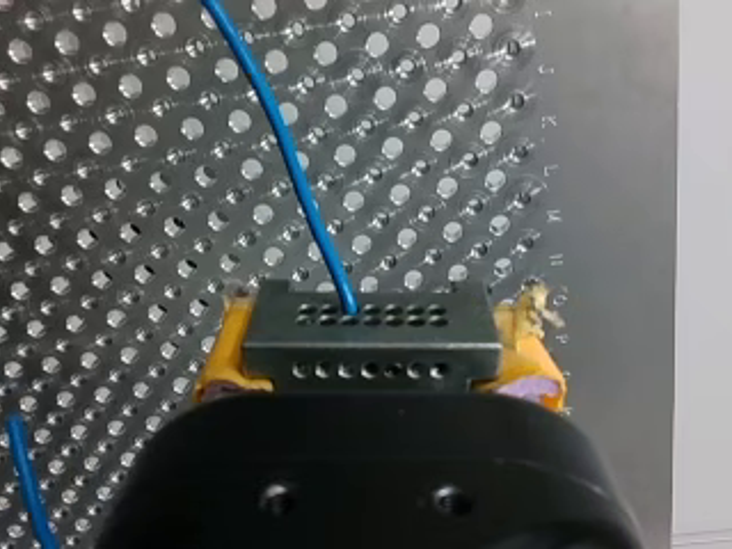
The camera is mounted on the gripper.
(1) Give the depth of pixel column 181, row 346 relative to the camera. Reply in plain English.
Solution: It's about 32.8 centimetres away.
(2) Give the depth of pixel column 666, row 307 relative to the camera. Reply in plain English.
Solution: It's about 30.7 centimetres away.
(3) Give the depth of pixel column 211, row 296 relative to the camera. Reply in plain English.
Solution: It's about 31.6 centimetres away.
